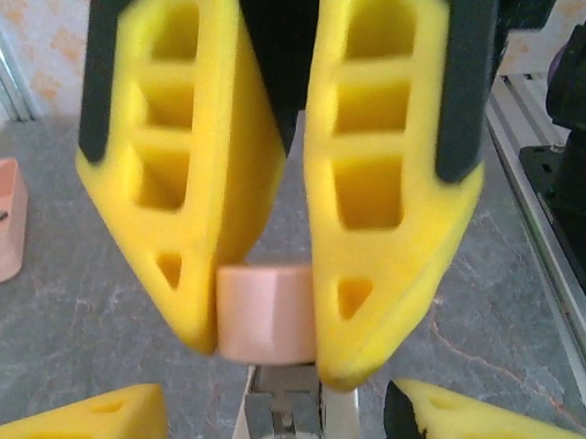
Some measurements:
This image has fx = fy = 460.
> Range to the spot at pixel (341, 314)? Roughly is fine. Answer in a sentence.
The spot at pixel (341, 314) appears at a camera distance of 3 inches.
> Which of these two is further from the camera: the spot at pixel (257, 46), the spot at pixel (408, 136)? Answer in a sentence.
Looking at the spot at pixel (257, 46) and the spot at pixel (408, 136), the one further back is the spot at pixel (257, 46).
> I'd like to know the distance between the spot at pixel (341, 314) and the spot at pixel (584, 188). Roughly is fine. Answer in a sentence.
In the real scene, the spot at pixel (341, 314) and the spot at pixel (584, 188) are separated by 15 inches, point to point.
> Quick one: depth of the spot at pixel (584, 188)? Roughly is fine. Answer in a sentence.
The camera is separated from the spot at pixel (584, 188) by 15 inches.
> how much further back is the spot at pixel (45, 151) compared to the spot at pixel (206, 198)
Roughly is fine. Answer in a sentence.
Subtracting the depth of the spot at pixel (206, 198) from that of the spot at pixel (45, 151) gives 21 inches.
